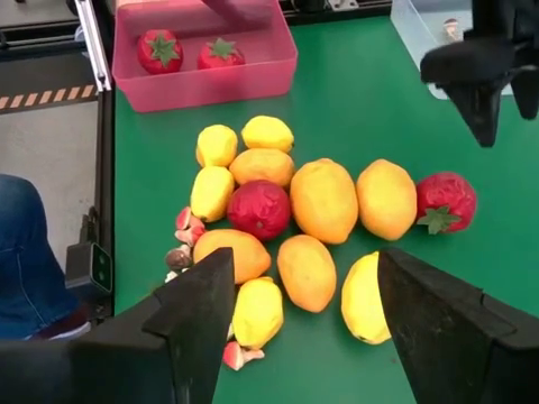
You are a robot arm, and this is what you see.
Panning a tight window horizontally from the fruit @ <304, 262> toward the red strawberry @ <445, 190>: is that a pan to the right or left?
Right
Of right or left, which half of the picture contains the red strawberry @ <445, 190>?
Right
